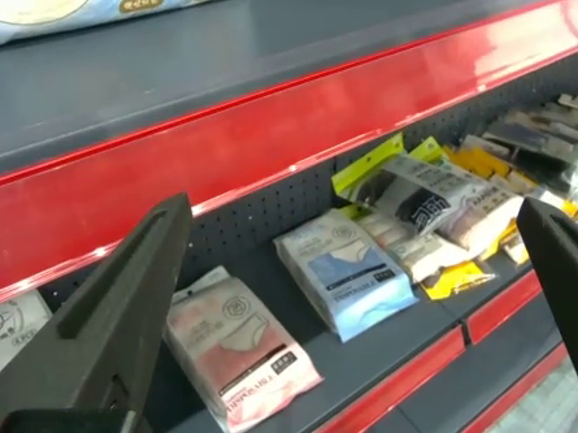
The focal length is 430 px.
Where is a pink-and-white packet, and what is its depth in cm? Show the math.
Location: (246, 364)
Edge pixels: (188, 378), (276, 319)
Apparent size = sqrt((276 - 188)^2 + (378 - 319)^2) = 106 px
Physical size ≈ 12.2 cm
Distance from the camera = focal length * physical size / apparent size = 430 * 12.2 / 106 = 49.5 cm
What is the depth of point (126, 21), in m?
0.246
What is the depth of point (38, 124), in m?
0.153
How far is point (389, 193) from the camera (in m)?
0.660
